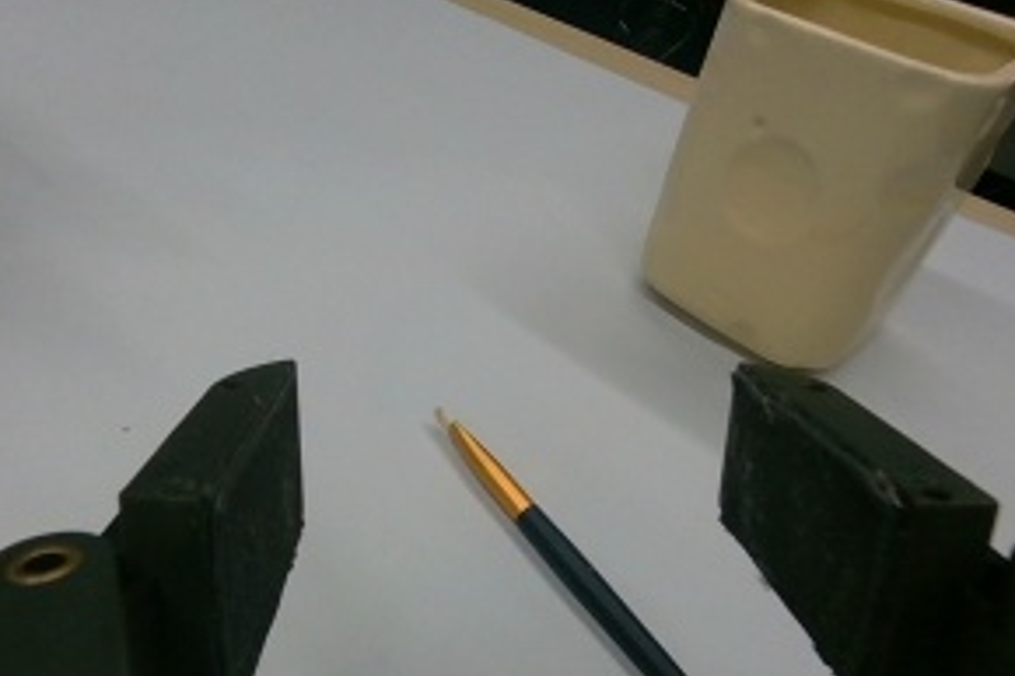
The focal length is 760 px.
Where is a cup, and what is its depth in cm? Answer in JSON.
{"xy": [866, 78], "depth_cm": 20.3}
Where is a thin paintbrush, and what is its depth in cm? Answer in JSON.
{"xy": [565, 558], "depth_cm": 19.4}
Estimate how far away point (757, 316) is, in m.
0.255
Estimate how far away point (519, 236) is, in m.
0.315
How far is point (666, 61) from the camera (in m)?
1.989
